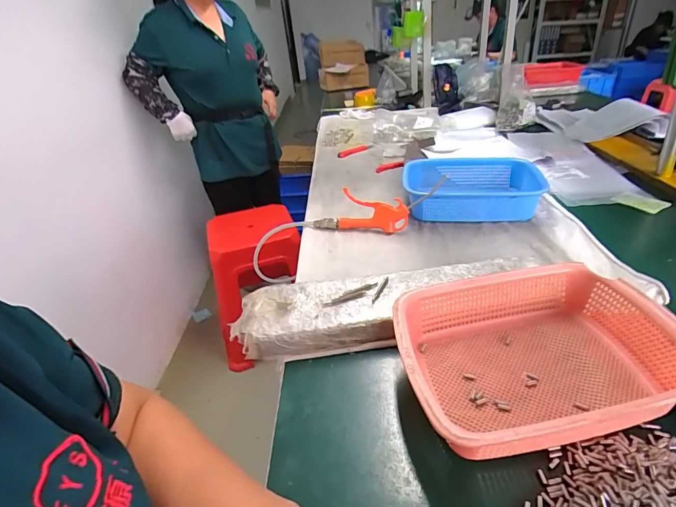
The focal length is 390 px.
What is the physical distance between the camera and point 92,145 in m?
1.42

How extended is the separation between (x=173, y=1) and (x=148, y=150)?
485 mm

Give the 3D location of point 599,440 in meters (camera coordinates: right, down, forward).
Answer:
(0.261, 0.186, 0.361)

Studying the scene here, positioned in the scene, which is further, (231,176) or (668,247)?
(231,176)

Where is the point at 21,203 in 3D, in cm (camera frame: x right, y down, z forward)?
(-105.9, -16.9, 144.0)

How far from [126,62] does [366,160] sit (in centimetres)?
84.7

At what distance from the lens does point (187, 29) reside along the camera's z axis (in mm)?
1278

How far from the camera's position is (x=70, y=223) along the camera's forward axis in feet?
4.91

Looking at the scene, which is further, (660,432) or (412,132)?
(412,132)

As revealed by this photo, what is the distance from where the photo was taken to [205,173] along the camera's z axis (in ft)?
4.94

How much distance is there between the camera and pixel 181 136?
1.40 meters

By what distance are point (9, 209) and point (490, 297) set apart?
5.279 ft

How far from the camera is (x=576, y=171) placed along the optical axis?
945 millimetres

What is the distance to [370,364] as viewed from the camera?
494mm

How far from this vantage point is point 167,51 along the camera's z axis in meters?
1.30

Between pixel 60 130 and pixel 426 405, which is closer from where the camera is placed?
pixel 426 405

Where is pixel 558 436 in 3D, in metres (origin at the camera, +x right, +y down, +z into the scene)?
(0.217, 0.180, 0.360)

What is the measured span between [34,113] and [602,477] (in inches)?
66.95

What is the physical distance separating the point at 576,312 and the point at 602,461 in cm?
21.2

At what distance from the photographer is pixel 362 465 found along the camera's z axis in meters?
0.38

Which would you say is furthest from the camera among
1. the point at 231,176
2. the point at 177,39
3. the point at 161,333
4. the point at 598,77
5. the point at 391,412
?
the point at 598,77

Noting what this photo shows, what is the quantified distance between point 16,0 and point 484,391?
1.57 metres

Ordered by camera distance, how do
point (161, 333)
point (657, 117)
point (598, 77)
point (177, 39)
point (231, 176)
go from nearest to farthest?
point (657, 117), point (177, 39), point (231, 176), point (161, 333), point (598, 77)
